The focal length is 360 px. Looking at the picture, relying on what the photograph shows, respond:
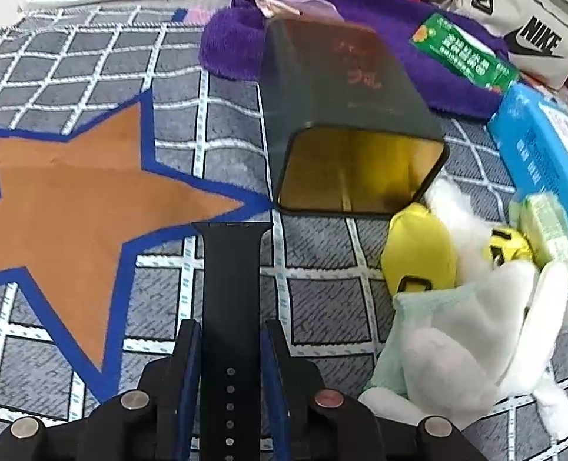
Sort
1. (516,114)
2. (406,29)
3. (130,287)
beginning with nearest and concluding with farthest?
(130,287), (516,114), (406,29)

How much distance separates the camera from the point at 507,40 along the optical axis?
0.399 m

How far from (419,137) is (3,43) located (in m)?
0.361

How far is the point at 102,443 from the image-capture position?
57 mm

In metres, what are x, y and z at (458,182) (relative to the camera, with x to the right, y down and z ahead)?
(0.124, -0.034, 0.234)

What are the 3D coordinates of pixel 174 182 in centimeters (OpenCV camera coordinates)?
(-5.8, -2.6, 18.5)

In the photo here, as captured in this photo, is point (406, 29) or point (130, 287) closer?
point (130, 287)

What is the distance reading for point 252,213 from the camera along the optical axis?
0.185m

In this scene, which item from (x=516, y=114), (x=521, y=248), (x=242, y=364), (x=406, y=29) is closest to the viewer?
(x=242, y=364)

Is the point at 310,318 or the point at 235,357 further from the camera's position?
the point at 310,318

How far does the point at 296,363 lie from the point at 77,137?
185 mm

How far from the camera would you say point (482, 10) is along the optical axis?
14.87 inches

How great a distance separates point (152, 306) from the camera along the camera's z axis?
146mm

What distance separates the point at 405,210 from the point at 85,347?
0.546 ft

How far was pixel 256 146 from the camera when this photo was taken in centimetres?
21.1

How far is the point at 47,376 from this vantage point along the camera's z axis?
118 mm

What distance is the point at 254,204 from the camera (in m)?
0.187

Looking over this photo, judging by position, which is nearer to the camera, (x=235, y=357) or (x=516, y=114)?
(x=235, y=357)

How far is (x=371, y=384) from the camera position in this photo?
0.137 metres

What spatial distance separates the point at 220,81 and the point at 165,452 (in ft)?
0.772

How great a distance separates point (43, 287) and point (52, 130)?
0.110 m

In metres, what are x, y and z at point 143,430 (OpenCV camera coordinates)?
(-0.031, 0.046, 0.069)

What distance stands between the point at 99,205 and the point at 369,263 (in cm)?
14.2
